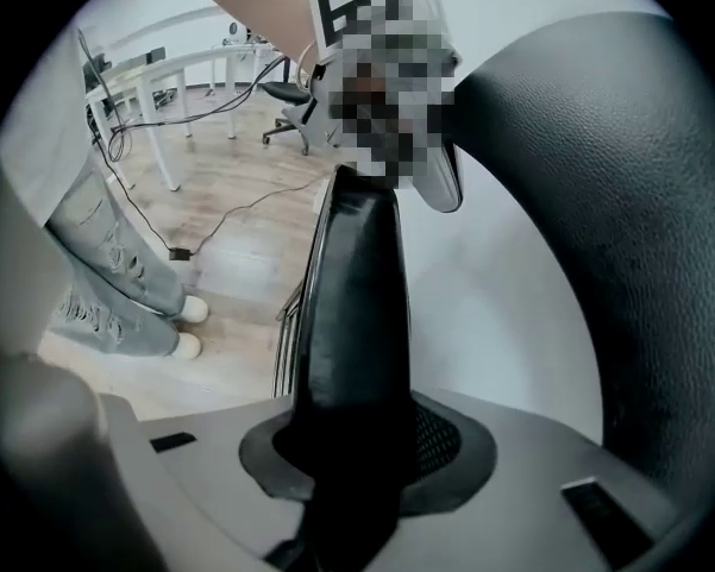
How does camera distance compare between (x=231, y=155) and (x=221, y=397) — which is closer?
(x=221, y=397)

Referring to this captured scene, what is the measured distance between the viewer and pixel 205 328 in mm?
599

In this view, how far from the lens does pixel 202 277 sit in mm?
665

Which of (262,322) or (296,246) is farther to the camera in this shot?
(296,246)

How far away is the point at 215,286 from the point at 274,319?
0.303m

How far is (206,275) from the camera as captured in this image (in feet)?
2.214

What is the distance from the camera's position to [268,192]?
95.4 centimetres

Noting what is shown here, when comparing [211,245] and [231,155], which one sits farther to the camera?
[231,155]

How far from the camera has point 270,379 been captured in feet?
1.983

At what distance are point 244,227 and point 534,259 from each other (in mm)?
1051

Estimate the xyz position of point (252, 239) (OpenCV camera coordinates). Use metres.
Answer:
(-0.512, -0.227, 0.806)

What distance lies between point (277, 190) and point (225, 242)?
450mm

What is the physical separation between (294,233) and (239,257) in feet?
0.960

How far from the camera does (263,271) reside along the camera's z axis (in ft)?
2.508

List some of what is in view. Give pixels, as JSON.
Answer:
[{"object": "textured backrest", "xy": [627, 224]}]

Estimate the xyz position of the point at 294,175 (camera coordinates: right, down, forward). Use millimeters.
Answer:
(-429, -742, 1077)

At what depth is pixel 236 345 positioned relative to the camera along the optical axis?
0.615 m

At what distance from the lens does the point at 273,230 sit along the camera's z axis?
862 mm
